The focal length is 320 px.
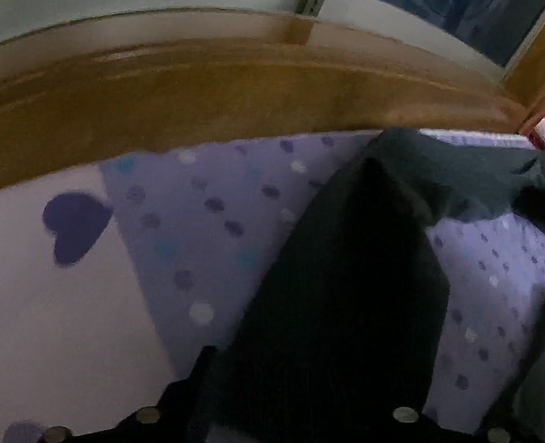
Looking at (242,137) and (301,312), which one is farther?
(242,137)

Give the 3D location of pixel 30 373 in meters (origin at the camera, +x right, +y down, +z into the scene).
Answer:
(-0.115, 0.065, 0.107)

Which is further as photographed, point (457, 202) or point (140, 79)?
point (457, 202)

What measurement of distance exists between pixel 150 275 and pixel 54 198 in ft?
0.251

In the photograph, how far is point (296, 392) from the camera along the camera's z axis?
0.462 feet

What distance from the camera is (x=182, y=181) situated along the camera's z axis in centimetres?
19.8

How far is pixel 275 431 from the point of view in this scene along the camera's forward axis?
0.420 ft

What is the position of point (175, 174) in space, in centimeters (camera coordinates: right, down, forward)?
(-6.1, -3.1, 19.9)

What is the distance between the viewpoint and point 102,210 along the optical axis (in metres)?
0.165

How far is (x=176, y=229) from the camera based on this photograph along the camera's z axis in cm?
17.7

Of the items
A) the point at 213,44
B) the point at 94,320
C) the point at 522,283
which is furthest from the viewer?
the point at 522,283

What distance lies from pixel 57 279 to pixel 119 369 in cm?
5.6

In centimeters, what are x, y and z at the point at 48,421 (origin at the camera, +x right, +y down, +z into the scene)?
(-10.3, 8.5, 9.9)

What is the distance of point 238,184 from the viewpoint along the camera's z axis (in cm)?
21.3

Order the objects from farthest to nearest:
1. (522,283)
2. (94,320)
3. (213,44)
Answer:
(522,283)
(213,44)
(94,320)

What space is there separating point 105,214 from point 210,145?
0.303 ft

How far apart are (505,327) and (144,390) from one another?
28.5cm

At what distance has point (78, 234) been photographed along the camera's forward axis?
6.01 inches

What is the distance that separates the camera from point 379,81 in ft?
0.918

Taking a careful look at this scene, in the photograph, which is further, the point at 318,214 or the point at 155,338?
the point at 318,214

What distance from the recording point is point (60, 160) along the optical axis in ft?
0.535

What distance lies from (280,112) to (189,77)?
0.087 metres

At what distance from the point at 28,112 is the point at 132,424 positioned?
0.524ft
